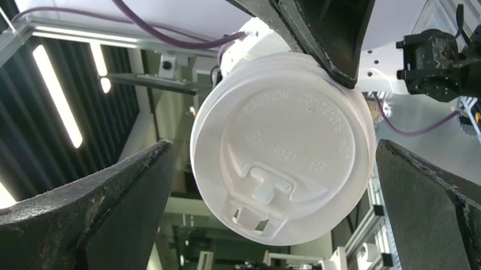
1. How far away does the white lid sit from the point where this was shot? [meters] A rough figure will do.
0.16 meters
2. Can you tell whether the white lid is broader than 0.1 meters?
Nope
